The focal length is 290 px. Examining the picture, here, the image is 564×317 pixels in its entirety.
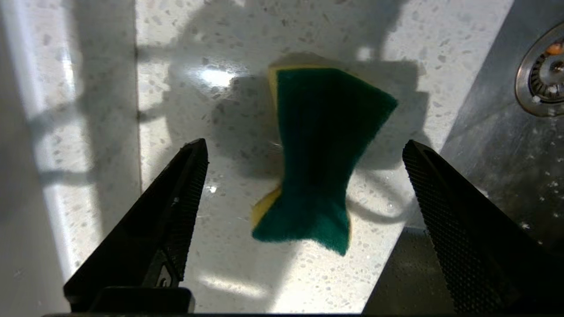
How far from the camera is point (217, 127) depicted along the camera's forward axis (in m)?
0.146

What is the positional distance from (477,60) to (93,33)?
0.157 m

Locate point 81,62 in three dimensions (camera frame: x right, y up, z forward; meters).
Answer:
(-0.068, 0.034, 0.097)

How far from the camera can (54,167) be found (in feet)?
0.352

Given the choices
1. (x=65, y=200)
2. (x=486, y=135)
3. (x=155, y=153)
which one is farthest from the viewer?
(x=486, y=135)

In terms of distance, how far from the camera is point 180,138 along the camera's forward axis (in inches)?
5.92

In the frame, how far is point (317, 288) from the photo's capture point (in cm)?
19.4

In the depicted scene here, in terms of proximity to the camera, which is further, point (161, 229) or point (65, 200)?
point (65, 200)

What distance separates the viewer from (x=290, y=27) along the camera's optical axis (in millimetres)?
122

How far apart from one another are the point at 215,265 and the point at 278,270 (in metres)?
0.041

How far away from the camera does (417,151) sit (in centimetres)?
11.3

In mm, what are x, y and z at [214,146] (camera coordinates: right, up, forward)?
(-36, 9, 152)

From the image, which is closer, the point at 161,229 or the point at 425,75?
the point at 161,229

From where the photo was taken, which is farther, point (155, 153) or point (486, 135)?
point (486, 135)

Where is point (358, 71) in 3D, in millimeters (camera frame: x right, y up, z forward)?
(35, 42, 131)

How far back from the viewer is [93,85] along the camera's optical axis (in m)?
0.105

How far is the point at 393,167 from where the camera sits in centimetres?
15.2

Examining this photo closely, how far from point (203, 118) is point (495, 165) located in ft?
1.425

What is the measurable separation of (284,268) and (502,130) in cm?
36.9

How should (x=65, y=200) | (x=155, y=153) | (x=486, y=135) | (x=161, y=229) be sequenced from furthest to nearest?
(x=486, y=135) → (x=155, y=153) → (x=65, y=200) → (x=161, y=229)

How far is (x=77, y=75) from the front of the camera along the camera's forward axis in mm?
96

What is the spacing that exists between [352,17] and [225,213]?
0.399 feet

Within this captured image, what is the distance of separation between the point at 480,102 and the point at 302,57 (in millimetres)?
339
